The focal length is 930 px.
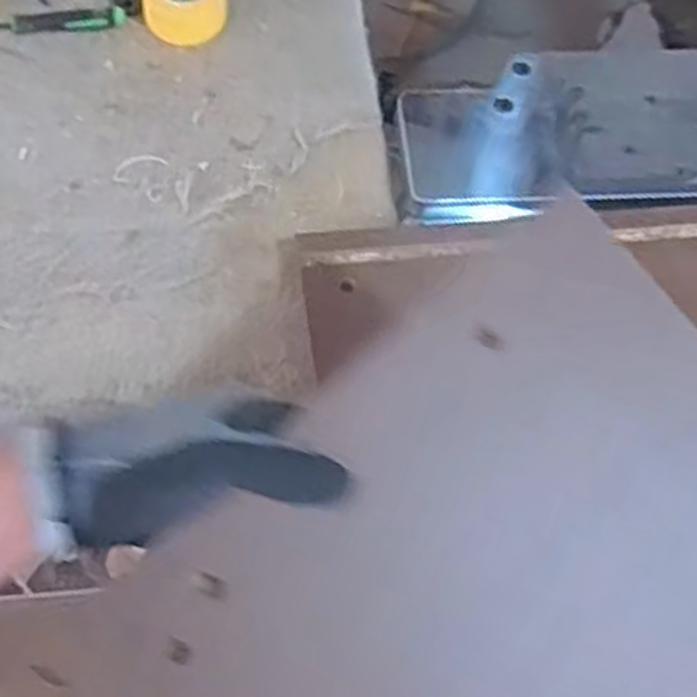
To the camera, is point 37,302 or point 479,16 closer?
point 37,302

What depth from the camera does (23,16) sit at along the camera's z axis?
766mm

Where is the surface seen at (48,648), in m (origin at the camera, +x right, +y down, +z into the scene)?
(-0.489, 0.489, 1.426)

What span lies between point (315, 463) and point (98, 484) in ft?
0.327

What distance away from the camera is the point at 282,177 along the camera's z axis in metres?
0.722

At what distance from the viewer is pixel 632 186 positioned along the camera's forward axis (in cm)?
73.4

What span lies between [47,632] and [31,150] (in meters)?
0.976

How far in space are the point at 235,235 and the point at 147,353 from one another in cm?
11.2

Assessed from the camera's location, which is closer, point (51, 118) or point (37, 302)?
point (37, 302)

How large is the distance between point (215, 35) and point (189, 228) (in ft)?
0.604

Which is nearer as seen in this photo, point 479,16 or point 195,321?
point 195,321

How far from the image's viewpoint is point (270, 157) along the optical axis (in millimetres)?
729

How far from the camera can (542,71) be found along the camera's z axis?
773 millimetres

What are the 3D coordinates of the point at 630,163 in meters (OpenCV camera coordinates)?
(0.205, -0.132, 0.742)

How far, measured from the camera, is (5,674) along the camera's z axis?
140.4 centimetres

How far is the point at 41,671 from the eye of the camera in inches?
56.24

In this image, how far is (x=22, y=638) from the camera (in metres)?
1.408

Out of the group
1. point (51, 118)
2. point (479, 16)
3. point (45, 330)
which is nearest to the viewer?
point (45, 330)

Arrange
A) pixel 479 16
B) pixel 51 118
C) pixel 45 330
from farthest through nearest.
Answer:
pixel 479 16, pixel 51 118, pixel 45 330

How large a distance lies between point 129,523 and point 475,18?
74.94 inches

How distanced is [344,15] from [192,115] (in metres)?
0.156

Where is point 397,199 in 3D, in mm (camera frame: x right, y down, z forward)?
(33, -107, 722)

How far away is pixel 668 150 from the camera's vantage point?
743 millimetres
